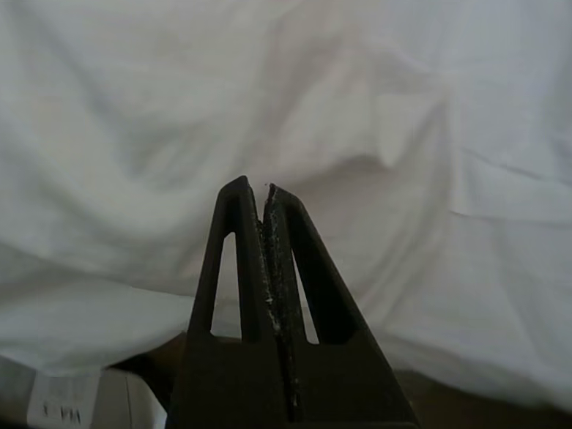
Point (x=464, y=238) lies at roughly 27.7 centimetres from the camera.
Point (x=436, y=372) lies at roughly 32.2 centimetres from the camera.
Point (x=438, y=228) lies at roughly 27.7 centimetres from the camera.
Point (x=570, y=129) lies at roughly 26.0 centimetres from the camera.
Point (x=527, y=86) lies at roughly 27.6 centimetres from the camera.
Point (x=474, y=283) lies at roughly 27.8 centimetres from the camera.
